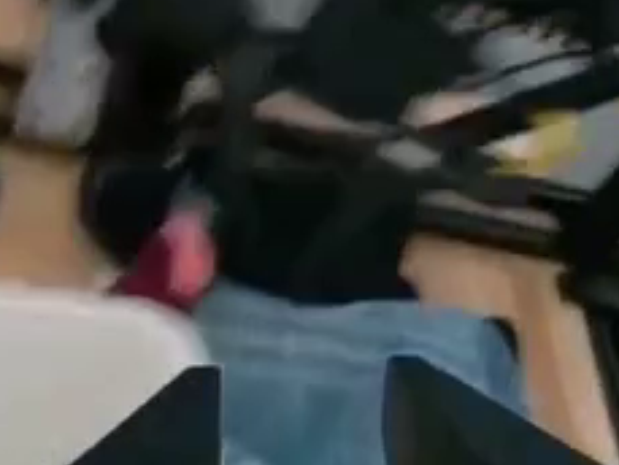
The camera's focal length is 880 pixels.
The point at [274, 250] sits 53.4 cm from the camera.
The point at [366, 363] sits 47.6 cm from the camera.
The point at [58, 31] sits 65.2 cm from the camera.
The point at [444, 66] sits 36.9 cm from the camera.
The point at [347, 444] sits 45.2 cm from the camera.
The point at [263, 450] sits 45.2 cm from the camera.
